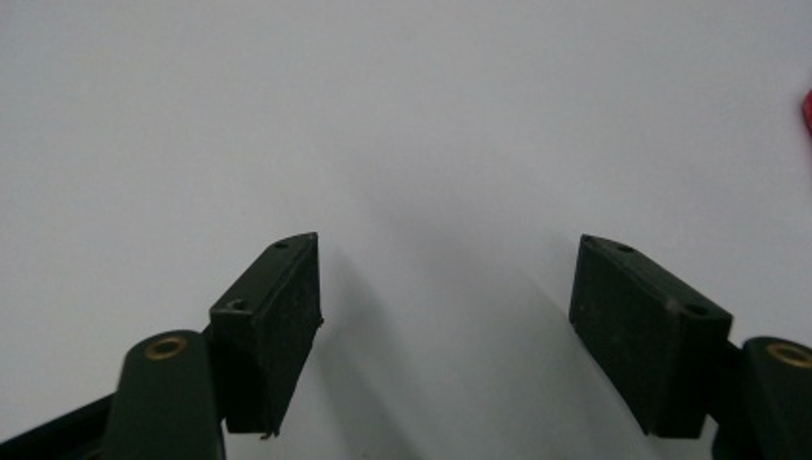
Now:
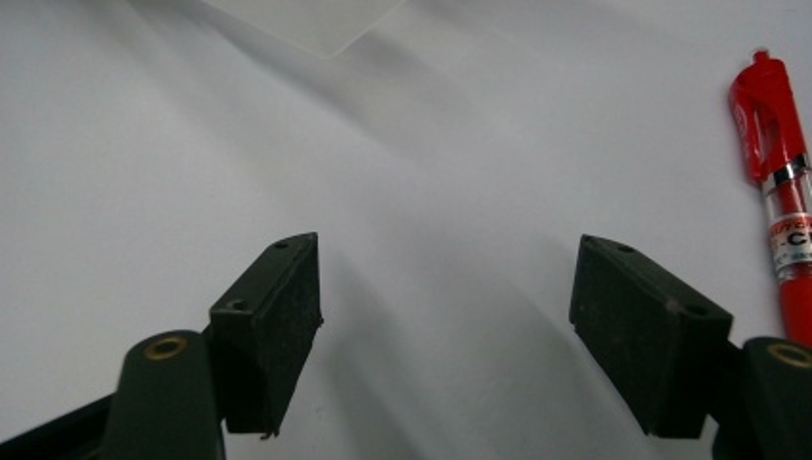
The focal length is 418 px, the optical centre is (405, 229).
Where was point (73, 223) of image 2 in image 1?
[99, 240]
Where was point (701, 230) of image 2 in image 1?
[779, 260]
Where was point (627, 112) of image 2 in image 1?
[687, 125]
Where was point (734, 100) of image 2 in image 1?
[810, 113]
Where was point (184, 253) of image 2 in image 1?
[215, 276]
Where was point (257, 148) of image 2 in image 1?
[290, 161]
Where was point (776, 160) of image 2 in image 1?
out of view
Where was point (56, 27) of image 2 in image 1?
[80, 31]
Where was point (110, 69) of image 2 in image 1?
[135, 75]
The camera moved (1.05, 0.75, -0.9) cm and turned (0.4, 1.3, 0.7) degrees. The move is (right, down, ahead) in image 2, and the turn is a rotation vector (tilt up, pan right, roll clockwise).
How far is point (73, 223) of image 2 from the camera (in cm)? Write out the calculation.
Match in image 1: (99, 240)
Lens distortion: small
With the camera's turn undone = (99, 240) rotated by (-0.4, -1.3, -0.7) degrees = (84, 247)
Shift in y = 247 − 223 = 24 px
Pixels from centre = 247 − 229 = 18 px
Depth = (focal length × move down − pixels from centre × move ahead) ÷ shift = (418 × 0.75 − 18 × (-0.9)) ÷ 24 = (313.5 − (-16.2)) ÷ 24 = 329.7 ÷ 24 = 13.7 cm
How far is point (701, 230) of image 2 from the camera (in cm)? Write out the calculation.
Match in image 1: (779, 260)
Lens distortion: small
With the camera's turn undone = (779, 260) rotated by (-0.4, -1.3, -0.7) degrees = (763, 258)
Shift in x = 763 − 701 = 62 px
Pixels from centre = 763 − 405 = 358 px
Depth = (focal length × move right − pixels from centre × move ahead) ÷ shift = (418 × 1.05 − 358 × (-0.9)) ÷ 62 = (438.9 − (-322.2)) ÷ 62 = 761.1 ÷ 62 = 12.3 cm
